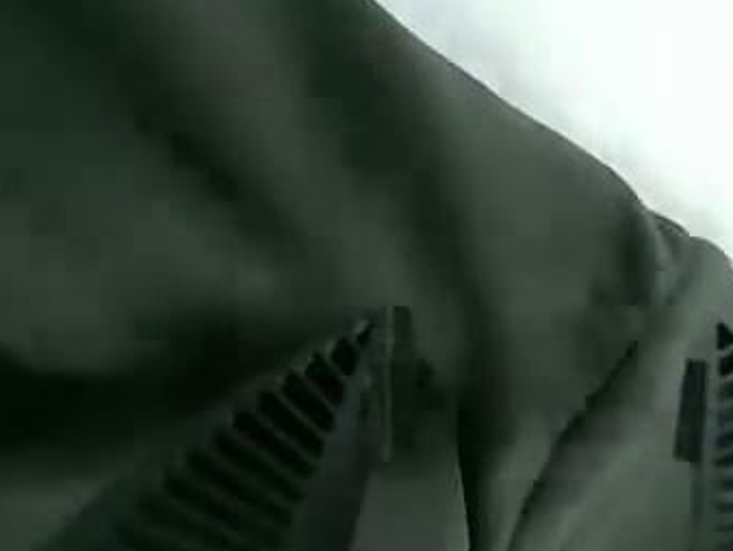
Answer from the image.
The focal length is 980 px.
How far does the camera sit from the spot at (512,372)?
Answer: 15.2 cm or so.
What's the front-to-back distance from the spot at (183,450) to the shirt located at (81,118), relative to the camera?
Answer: That's about 3.7 cm.
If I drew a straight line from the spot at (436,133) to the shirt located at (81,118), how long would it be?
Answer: Somewhere around 5.1 cm.
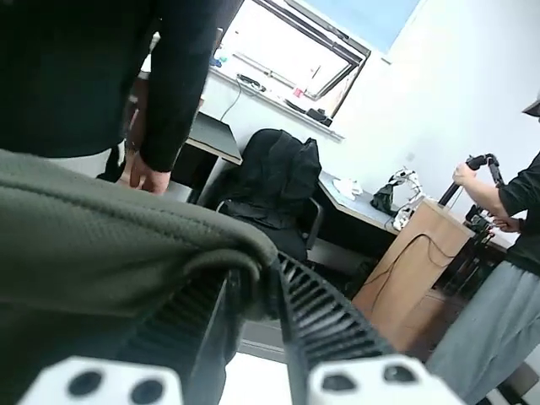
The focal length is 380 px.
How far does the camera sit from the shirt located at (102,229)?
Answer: 13.3 cm or so.
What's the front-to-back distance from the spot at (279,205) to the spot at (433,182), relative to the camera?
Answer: That's about 44.2 cm.
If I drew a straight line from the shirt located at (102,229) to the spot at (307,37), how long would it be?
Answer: Somewhere around 241.6 cm.
